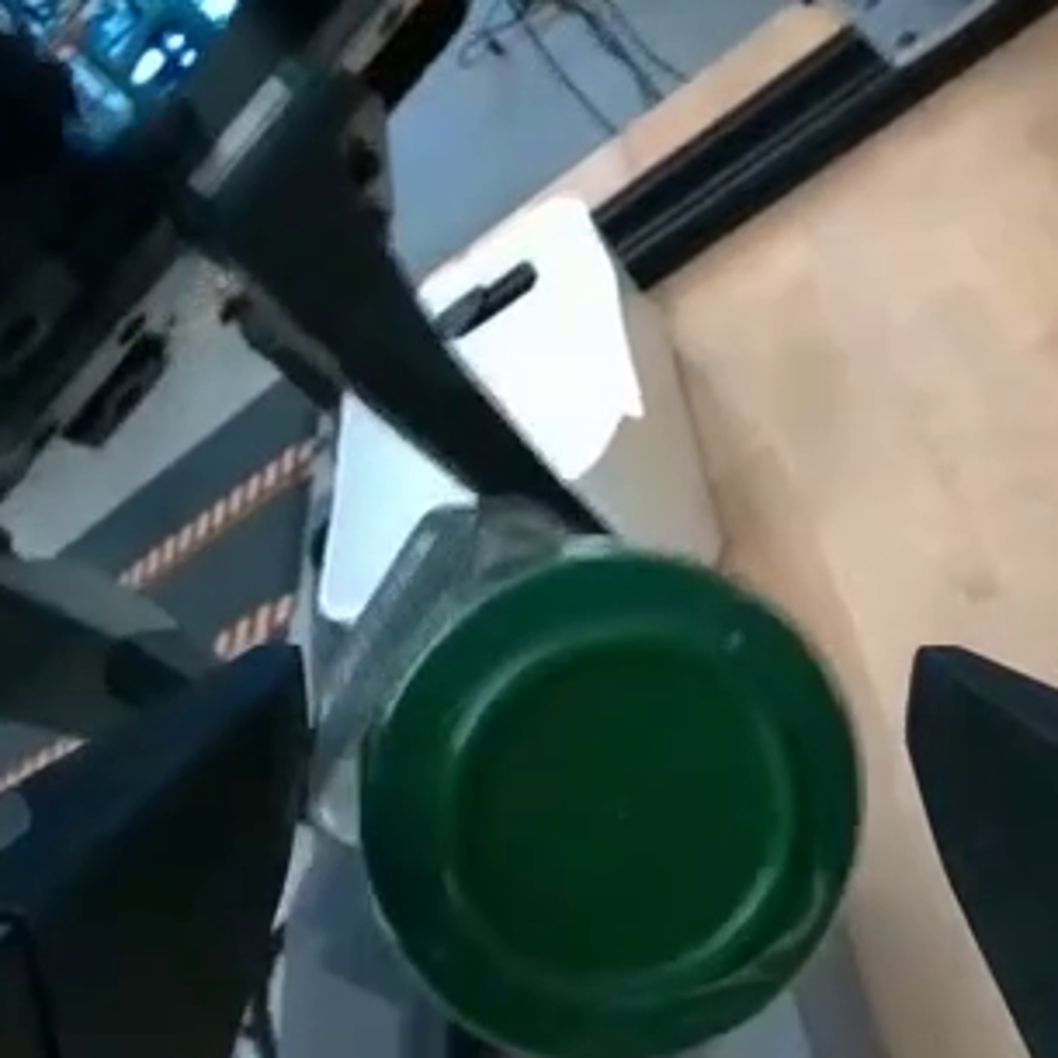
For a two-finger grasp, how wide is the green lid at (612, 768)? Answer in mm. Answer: 41 millimetres
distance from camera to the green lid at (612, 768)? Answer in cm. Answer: 9 centimetres
